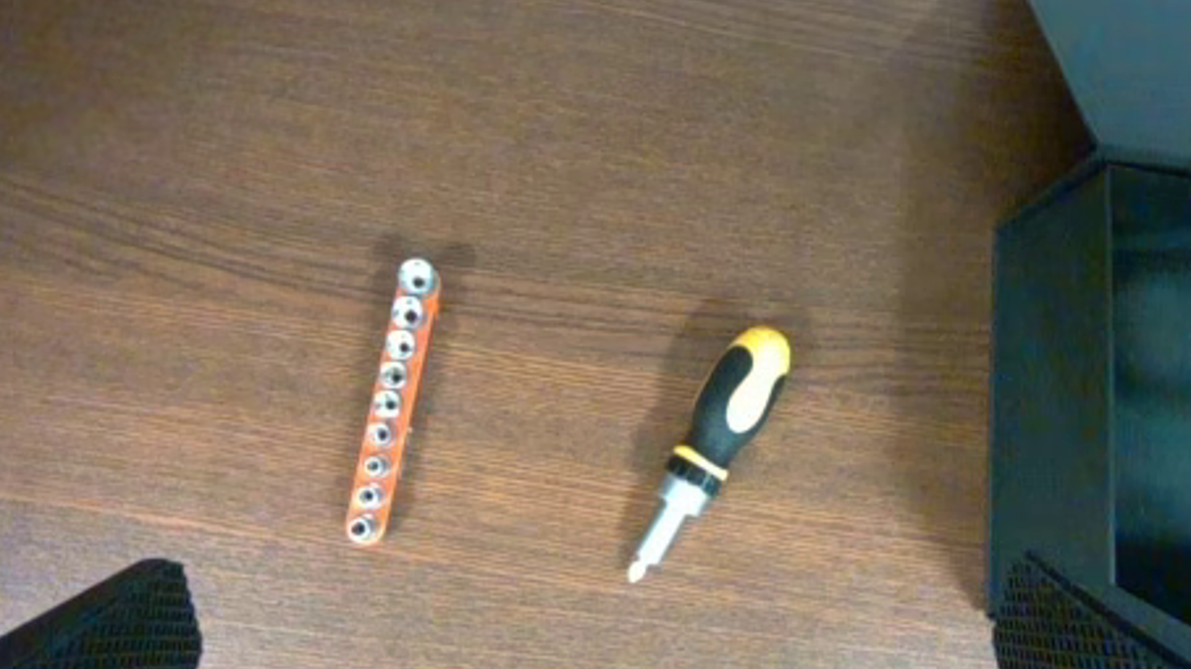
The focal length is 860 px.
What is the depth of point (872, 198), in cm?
41.1
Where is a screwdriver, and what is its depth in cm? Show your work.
Position in the image: (748, 373)
Opposite edges: (653, 565), (771, 328)
Apparent span = √((771 − 653)² + (565 − 328)²) = 265 px
Real span ≈ 11.0 cm
Depth = focal length × real span / apparent span = 860 × 11.0 / 265 = 35.7 cm
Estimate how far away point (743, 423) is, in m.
0.351
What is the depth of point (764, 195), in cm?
40.8
